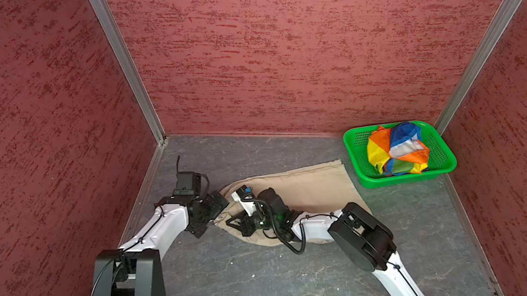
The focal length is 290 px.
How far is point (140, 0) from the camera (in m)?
0.85
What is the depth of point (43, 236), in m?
0.67
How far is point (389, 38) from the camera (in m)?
0.93
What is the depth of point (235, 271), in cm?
87.1
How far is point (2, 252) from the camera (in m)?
0.57
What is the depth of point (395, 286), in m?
0.62
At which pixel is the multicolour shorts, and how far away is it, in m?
(400, 149), 1.015 m
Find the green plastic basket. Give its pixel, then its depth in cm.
(407, 153), 98.2 cm
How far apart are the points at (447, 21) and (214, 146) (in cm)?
94.0
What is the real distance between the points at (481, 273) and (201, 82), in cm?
113.5
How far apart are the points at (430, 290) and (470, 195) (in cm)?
41.3
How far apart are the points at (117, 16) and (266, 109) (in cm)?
56.8
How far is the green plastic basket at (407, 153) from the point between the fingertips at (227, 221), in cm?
65.0
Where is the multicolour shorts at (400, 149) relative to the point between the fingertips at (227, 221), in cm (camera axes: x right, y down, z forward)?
59.9, -24.0, 7.7
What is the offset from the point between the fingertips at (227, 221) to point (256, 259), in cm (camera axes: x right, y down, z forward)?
10.1, 11.1, -4.2
